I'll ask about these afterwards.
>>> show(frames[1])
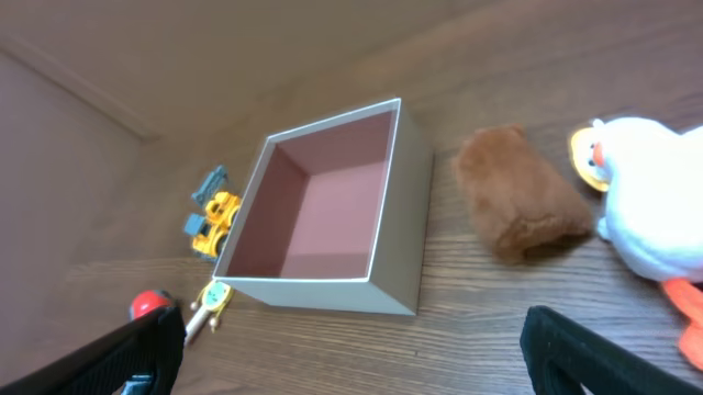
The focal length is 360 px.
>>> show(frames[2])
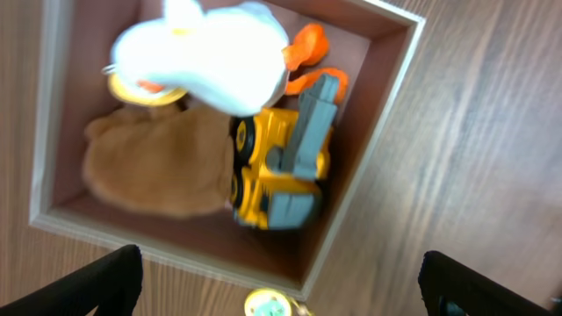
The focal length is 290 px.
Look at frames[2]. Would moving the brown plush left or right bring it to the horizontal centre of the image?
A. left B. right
B. right
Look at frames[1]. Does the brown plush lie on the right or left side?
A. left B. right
B. right
